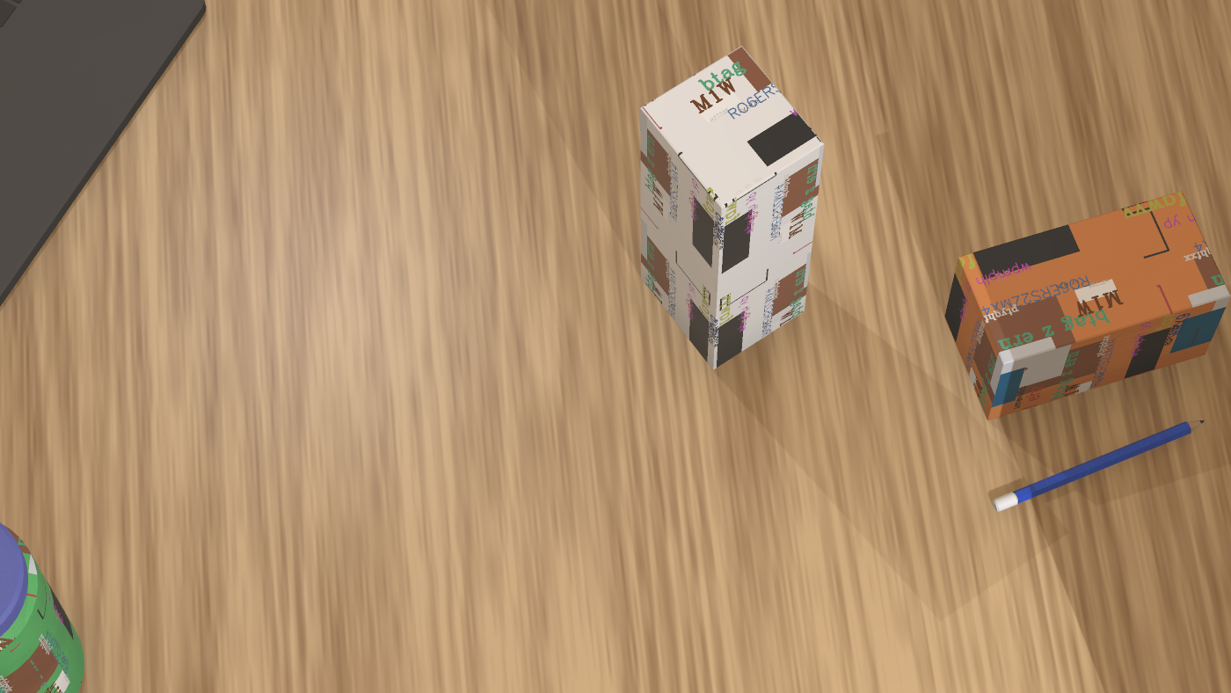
The box @ (1085, 304) is how far from the camera, in m? 1.47
Estimate the distance from the camera to the pencil @ (1094, 465). Give it in m. 1.51
the depth at point (848, 343), in m? 1.55
Please report the distance between the lens and point (181, 521). Give it in m. 1.51
Point (804, 107) is how far from the box @ (1085, 304), in m? 0.23
How far is point (127, 395) from me, looking through this camera, in m? 1.54
